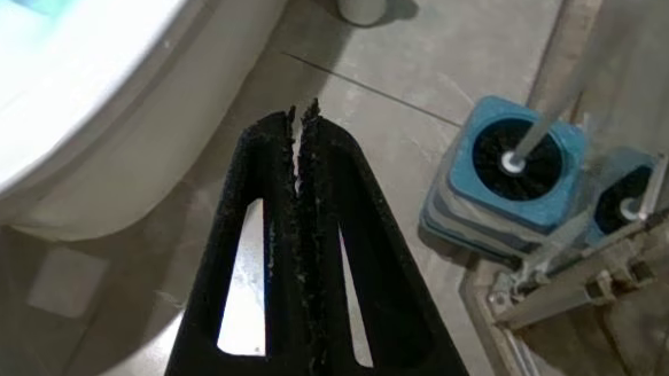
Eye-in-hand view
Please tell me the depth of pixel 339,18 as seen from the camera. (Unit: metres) 0.897 m
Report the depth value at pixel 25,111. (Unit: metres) 0.402 m
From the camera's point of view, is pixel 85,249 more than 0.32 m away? yes
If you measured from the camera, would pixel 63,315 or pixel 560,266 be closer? pixel 560,266
